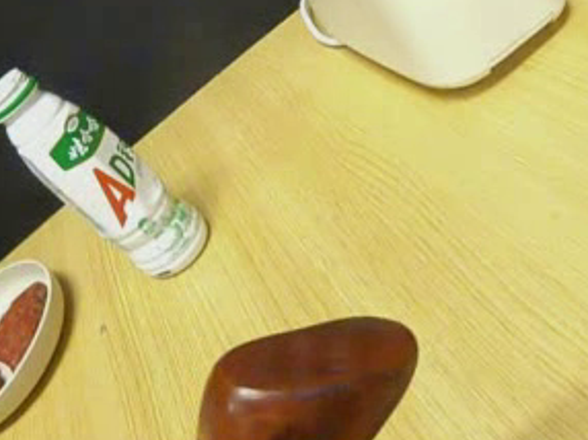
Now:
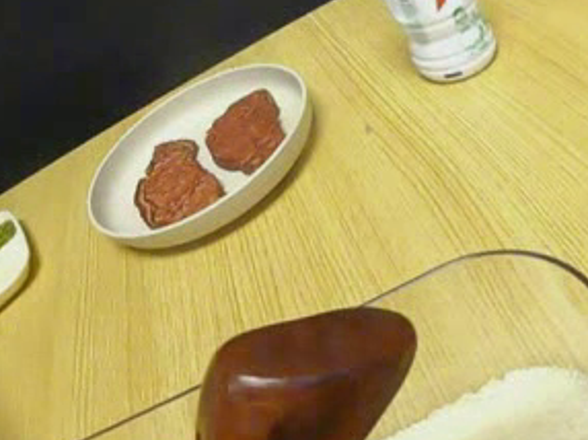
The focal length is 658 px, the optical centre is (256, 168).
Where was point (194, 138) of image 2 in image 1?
out of view
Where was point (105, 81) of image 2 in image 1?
out of view
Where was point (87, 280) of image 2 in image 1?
out of view
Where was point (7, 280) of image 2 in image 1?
out of view
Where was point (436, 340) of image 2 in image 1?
out of view
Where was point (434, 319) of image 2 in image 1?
out of view
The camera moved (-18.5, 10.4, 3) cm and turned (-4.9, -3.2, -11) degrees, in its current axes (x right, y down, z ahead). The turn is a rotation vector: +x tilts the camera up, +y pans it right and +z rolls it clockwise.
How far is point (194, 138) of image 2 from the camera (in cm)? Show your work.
In image 1: out of view, so can't triangulate
Depth ≈ 57.2 cm
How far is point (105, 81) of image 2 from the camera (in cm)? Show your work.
In image 1: out of view, so can't triangulate
Depth ≈ 78.1 cm
